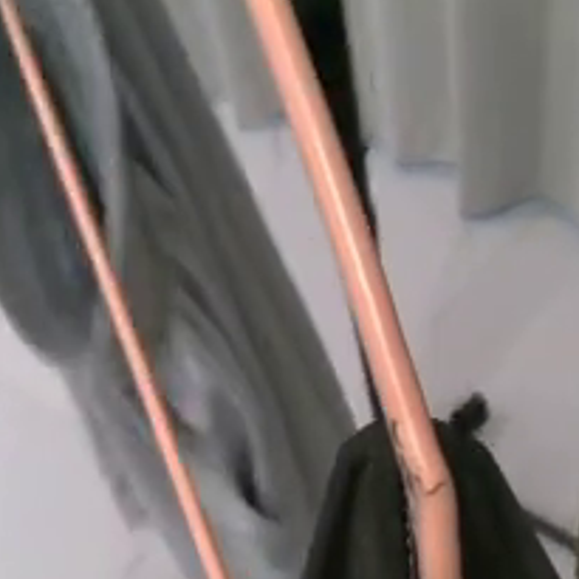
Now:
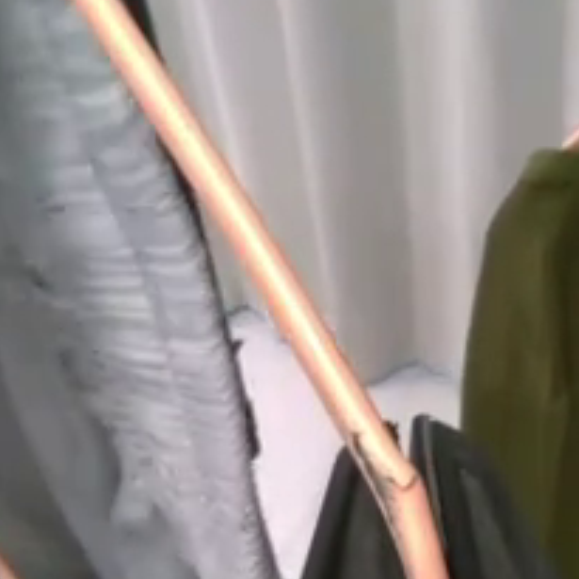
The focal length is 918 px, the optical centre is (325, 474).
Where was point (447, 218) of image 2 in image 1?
out of view
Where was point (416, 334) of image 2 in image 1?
[542, 163]
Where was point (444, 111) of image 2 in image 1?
out of view
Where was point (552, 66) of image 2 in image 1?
out of view
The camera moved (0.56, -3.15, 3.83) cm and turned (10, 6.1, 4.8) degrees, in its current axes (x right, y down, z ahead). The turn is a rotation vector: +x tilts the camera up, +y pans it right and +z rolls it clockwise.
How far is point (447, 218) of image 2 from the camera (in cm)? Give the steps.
Same point in image 1: out of view, so can't triangulate
Depth ~ 138.3 cm
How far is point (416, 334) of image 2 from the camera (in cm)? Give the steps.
Same point in image 1: (542, 163)
Lens distortion: small
Without the rotation = (542, 163) rotated by (-10, -6.1, -4.8) degrees = (415, 325)
Parallax in y = 325 - 334 = -9 px, too small to triangulate
Depth ~ 161.8 cm
